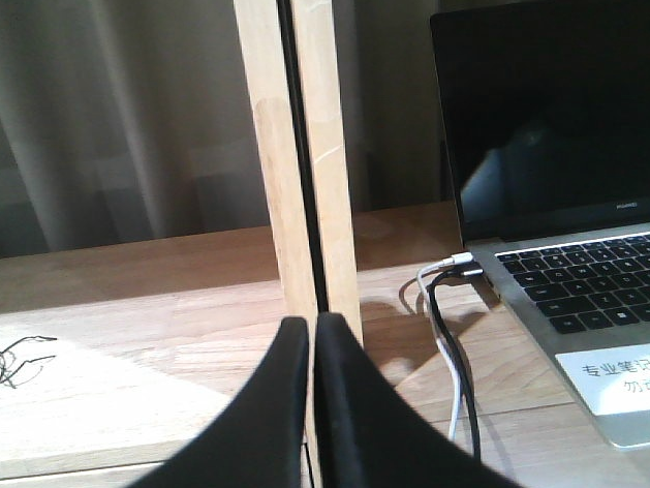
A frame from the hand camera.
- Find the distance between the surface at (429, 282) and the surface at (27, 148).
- 49 cm
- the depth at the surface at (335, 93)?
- 24 cm
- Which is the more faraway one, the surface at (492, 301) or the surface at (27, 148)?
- The surface at (27, 148)
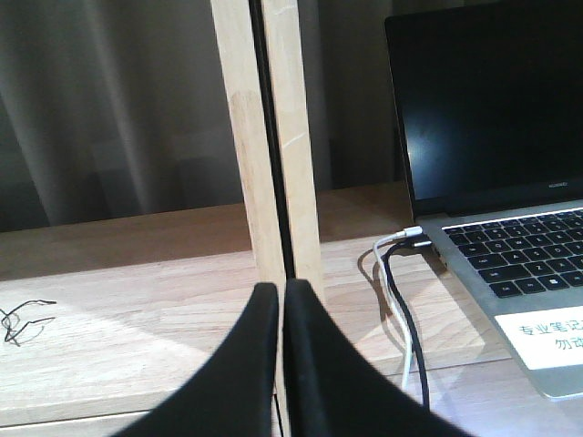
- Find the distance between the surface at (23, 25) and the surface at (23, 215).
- 26 cm
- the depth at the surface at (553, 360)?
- 29 cm
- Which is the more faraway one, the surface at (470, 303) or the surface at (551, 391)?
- The surface at (470, 303)
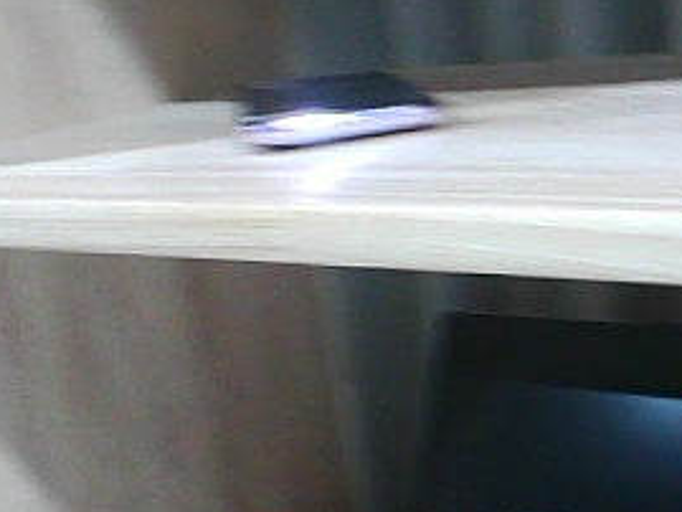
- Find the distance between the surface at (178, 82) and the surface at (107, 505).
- 22 cm
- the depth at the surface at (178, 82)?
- 68 cm
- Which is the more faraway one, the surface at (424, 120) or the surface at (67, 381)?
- The surface at (67, 381)
